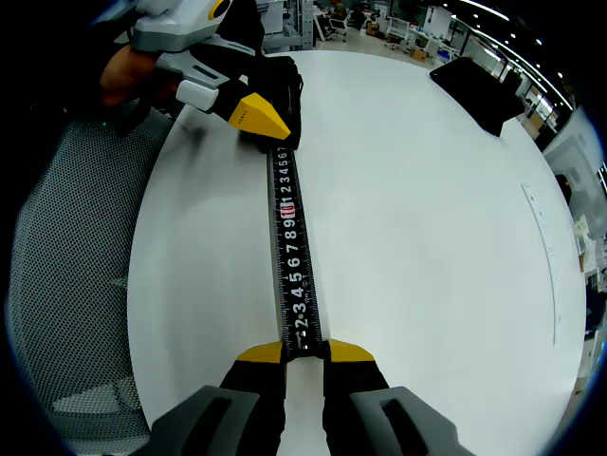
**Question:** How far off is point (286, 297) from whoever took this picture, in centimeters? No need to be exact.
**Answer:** ~11cm

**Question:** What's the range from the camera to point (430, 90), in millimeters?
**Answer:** ~266mm

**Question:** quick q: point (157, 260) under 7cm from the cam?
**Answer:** no

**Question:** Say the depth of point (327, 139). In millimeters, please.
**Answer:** ~192mm

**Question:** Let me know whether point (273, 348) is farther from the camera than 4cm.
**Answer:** yes

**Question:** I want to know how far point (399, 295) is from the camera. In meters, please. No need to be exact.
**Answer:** ~0.14m

